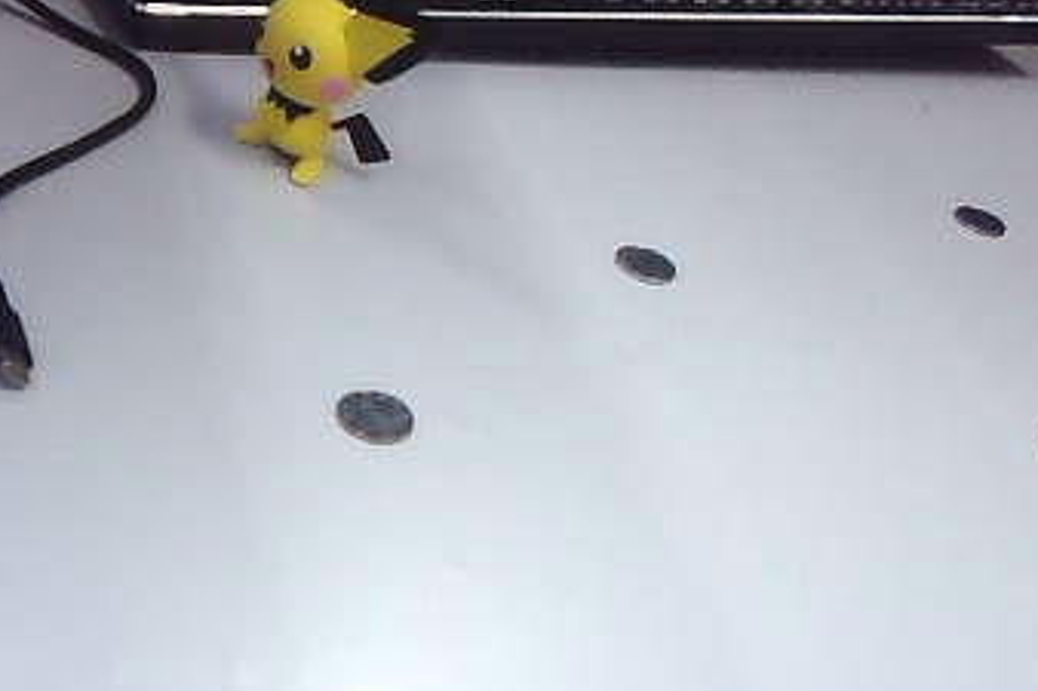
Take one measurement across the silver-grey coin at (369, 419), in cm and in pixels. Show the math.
Physical size ≈ 2.0 cm
Edges: (336, 419), (416, 419)
Size in the image = 416 - 336 = 80 px
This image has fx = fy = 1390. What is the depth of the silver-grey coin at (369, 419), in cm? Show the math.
Distance = focal length · physical size / size in the image = 1390 · 2.0 / 80 = 34.8 cm
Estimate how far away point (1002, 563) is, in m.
0.35
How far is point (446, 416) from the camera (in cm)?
34.0
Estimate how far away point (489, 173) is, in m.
0.44
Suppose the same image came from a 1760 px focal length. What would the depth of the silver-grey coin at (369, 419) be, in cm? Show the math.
Distance = focal length · physical size / size in the image = 1760 · 2.0 / 80 = 44.0 cm
